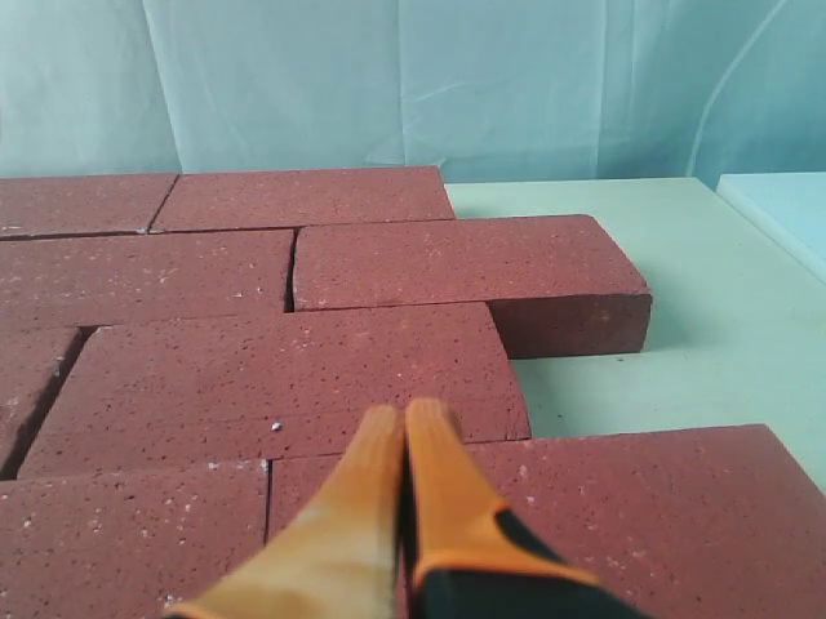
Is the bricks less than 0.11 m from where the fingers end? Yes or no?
No
